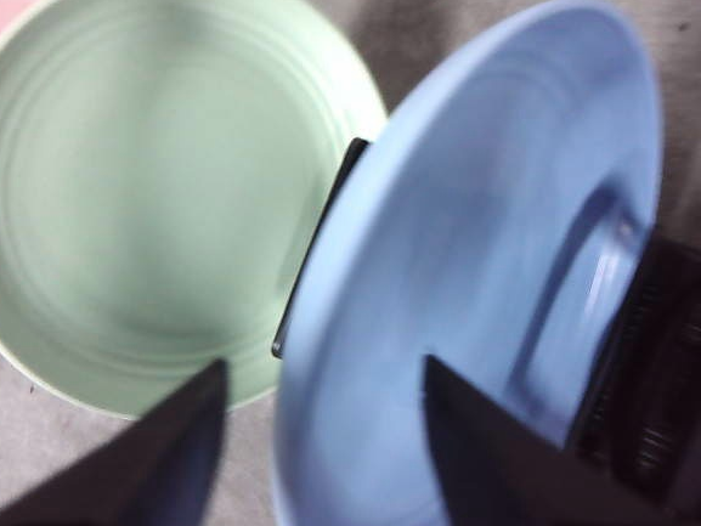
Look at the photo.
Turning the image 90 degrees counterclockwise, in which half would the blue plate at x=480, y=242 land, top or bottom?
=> top
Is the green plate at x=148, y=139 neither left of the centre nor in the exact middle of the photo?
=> no
